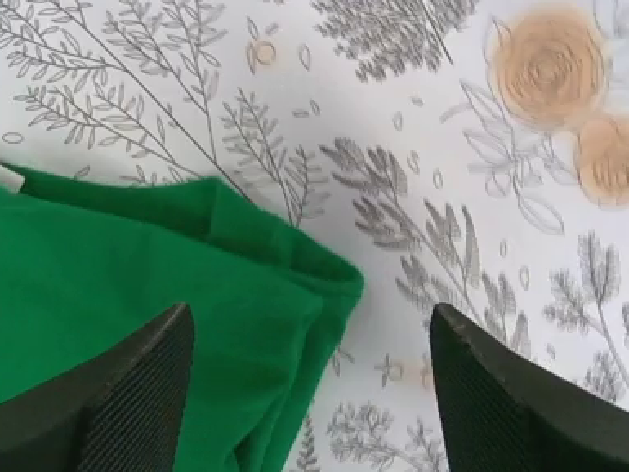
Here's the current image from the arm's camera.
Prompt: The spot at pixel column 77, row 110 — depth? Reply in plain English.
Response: Looking through the camera, the spot at pixel column 77, row 110 is about 22.8 cm away.

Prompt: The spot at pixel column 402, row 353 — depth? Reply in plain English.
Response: Looking through the camera, the spot at pixel column 402, row 353 is about 23.4 cm away.

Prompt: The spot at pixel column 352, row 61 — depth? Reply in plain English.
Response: Looking through the camera, the spot at pixel column 352, row 61 is about 22.5 cm away.

